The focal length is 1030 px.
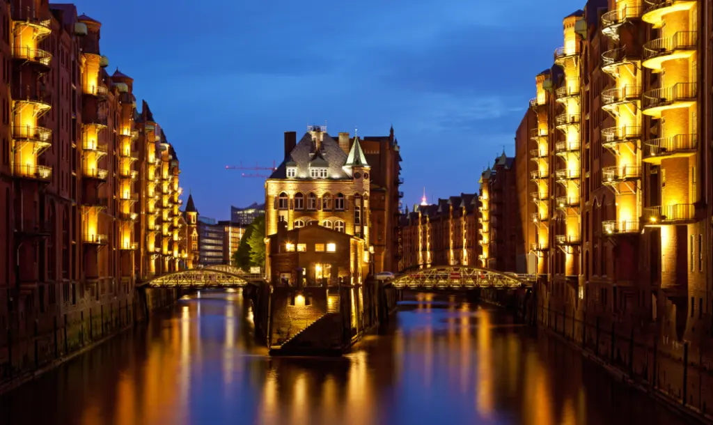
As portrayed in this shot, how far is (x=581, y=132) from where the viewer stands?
7769 centimetres

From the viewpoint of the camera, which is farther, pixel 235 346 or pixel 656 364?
pixel 235 346

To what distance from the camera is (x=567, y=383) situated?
187 feet

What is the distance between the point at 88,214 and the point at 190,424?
3567 cm

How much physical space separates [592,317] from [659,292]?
18149 millimetres

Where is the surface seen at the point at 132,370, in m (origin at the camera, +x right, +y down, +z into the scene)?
(-13.81, 9.73, 63.72)

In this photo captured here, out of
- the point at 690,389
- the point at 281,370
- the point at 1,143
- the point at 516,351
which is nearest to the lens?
the point at 690,389

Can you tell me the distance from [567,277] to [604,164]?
545 inches

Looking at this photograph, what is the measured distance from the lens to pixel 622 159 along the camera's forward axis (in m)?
58.1

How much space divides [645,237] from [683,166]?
32.4 feet

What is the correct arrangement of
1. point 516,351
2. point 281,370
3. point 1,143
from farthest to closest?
point 516,351
point 281,370
point 1,143

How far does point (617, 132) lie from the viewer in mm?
57500

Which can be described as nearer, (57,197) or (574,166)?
(57,197)

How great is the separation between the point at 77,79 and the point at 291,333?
24.1 metres

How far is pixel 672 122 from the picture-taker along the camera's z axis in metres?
46.4

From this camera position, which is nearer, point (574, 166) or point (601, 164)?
point (601, 164)

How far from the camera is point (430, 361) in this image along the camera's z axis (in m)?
69.8

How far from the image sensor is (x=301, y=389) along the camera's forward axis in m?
55.9

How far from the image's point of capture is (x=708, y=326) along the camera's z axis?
41.7 m

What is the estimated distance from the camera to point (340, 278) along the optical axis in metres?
76.4

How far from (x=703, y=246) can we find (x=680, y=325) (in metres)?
4.64

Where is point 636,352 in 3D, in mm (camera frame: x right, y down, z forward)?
(14732, 7338, 54312)

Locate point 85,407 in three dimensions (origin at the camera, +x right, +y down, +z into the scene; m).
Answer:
(-12.95, 9.29, 49.34)
